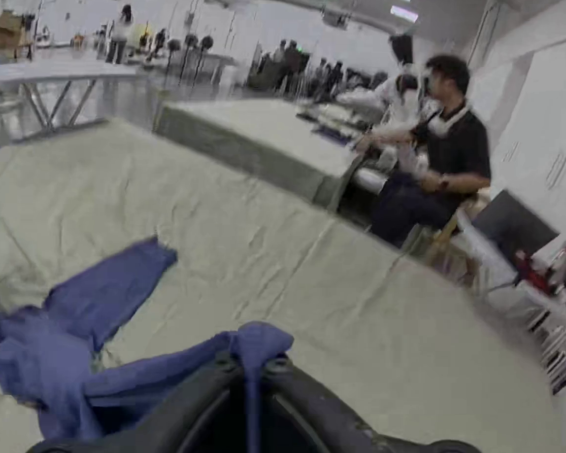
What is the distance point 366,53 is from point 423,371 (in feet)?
23.866

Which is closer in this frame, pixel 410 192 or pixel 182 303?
pixel 182 303

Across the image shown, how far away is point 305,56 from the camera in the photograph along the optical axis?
6281 millimetres

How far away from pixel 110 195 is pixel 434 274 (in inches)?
38.98

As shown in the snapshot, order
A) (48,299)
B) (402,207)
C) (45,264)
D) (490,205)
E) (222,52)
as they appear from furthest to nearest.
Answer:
1. (222,52)
2. (402,207)
3. (490,205)
4. (45,264)
5. (48,299)

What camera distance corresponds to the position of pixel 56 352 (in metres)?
0.271

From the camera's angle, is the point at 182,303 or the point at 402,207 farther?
the point at 402,207

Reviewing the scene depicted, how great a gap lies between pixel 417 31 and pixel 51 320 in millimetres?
7934

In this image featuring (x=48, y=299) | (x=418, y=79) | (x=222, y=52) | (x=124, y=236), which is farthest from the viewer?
(x=222, y=52)

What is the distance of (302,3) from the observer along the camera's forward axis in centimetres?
571.3

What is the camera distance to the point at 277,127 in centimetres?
173.7

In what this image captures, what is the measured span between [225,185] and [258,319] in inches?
18.96

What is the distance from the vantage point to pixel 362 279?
0.684 m

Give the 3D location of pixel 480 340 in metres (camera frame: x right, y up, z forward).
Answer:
(0.570, -0.323, 0.632)

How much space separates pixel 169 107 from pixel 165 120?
7.8 centimetres

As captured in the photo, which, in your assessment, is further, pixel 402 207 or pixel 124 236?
pixel 402 207

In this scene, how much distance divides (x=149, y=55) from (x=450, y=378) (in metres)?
8.244

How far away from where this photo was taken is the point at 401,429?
36.9cm

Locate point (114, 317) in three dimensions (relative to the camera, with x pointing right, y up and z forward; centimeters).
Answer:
(-26.2, -14.4, 36.9)

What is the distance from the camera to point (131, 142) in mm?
875

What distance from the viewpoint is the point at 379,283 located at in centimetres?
69.2

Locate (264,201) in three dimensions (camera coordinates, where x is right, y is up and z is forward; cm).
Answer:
(-5.5, 7.4, 83.9)

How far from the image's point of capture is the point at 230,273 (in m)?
0.547
